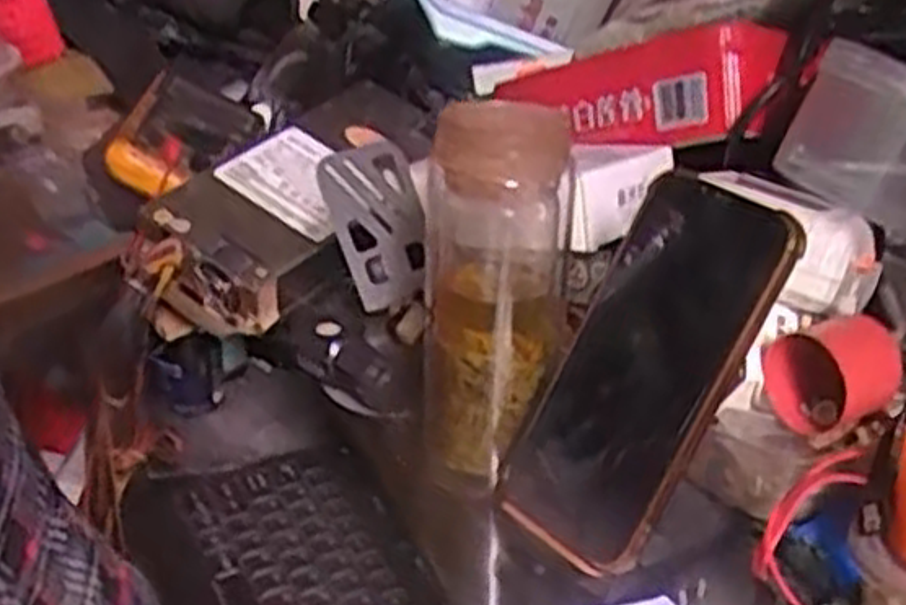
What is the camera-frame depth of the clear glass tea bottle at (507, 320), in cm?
51.9
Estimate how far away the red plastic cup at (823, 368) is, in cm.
49.0
